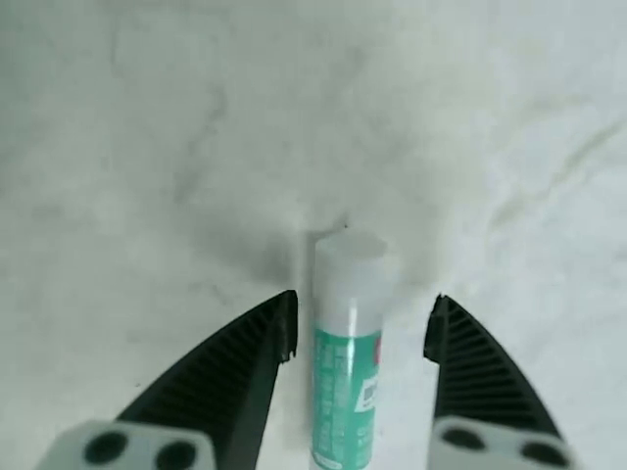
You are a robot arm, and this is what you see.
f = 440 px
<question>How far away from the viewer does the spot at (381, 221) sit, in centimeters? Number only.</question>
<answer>12.6</answer>
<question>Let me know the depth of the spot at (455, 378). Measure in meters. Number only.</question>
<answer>0.101</answer>
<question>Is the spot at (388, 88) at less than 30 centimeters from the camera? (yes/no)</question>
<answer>Yes</answer>
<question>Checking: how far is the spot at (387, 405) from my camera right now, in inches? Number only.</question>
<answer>6.0</answer>
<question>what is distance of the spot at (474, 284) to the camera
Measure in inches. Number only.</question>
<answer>5.3</answer>
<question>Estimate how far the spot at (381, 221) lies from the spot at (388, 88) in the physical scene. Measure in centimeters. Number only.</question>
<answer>3.6</answer>
